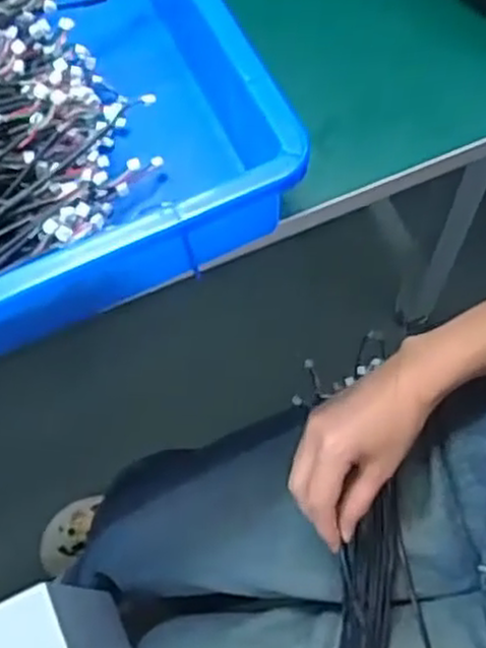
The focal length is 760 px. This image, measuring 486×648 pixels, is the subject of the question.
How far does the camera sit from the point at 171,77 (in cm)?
46.7

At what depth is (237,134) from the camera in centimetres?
42.5

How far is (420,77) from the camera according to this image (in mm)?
463

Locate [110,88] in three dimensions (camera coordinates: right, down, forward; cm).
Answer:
(-8.1, -14.3, 45.3)

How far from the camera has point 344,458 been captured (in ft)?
1.60

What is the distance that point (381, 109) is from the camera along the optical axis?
1.521ft

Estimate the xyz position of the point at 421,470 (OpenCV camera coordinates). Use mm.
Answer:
(127, 104, 563)

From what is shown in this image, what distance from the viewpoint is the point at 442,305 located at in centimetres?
106.1

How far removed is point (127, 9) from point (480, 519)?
41.5 centimetres

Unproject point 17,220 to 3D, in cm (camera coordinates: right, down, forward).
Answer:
(-11.3, -5.2, 37.4)

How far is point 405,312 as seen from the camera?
41.34 inches

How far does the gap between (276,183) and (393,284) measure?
2.222ft

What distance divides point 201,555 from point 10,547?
56.7cm

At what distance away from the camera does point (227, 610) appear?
65.1 centimetres

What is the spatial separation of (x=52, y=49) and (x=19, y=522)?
80.8cm

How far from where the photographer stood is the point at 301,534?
601 millimetres

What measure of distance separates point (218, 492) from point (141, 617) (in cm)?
14.7
